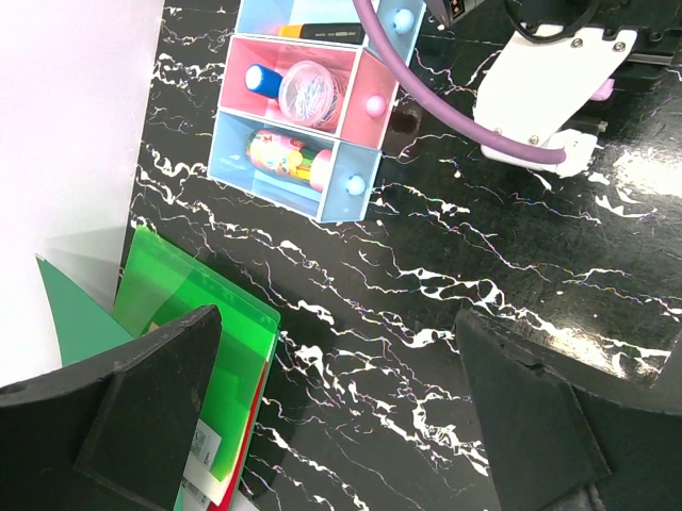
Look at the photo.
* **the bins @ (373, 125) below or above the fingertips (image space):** Above.
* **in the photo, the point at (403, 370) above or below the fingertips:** Below.
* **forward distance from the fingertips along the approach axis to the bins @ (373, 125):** 11 in.
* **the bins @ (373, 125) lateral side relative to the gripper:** Right.
